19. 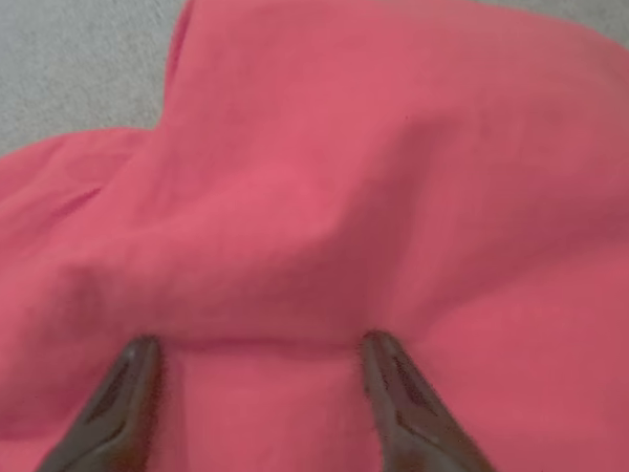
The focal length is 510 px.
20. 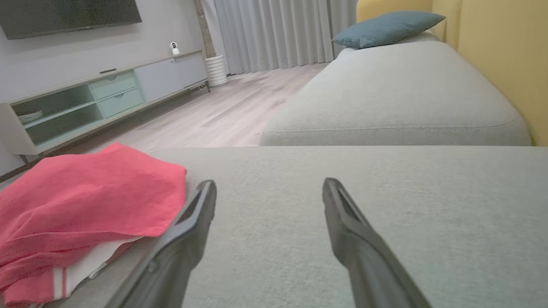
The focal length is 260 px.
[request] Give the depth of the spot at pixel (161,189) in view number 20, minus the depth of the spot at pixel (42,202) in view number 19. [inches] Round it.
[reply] 8 inches
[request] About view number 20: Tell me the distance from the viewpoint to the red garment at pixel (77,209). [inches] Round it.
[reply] roughly 10 inches
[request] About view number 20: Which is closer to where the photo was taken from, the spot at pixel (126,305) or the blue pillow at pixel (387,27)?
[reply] the spot at pixel (126,305)
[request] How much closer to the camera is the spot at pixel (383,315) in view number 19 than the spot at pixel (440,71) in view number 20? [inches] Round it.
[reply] 26 inches
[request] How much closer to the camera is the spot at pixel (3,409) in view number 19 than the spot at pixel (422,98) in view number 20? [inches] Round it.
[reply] 19 inches
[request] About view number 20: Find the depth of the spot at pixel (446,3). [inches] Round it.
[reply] roughly 59 inches
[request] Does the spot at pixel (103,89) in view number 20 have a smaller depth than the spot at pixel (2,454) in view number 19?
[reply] no
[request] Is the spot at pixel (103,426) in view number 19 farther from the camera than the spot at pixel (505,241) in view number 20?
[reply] no
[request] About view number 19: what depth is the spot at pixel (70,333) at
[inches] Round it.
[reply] roughly 4 inches
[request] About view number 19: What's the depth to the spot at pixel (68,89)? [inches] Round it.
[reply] roughly 8 inches
